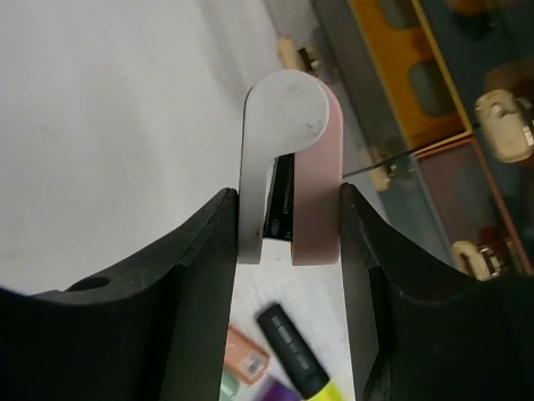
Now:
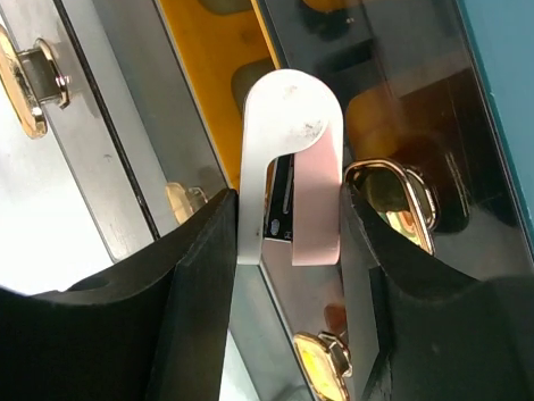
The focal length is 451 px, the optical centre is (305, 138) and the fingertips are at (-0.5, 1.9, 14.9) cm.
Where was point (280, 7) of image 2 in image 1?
[439, 21]
